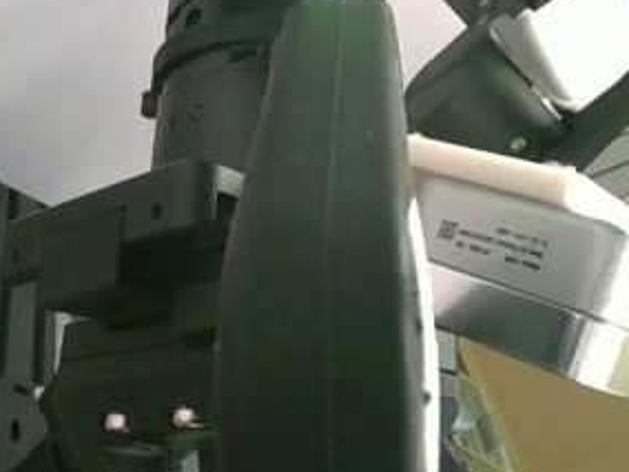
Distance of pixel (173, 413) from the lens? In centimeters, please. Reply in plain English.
The range from the camera to pixel (173, 413) is 17.6 cm.
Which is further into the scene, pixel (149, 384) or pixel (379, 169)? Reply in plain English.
As for pixel (149, 384) and pixel (379, 169), the farther away is pixel (149, 384).
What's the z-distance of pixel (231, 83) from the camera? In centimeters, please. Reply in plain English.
Along the camera's viewing axis, pixel (231, 83) is 19.4 cm out.
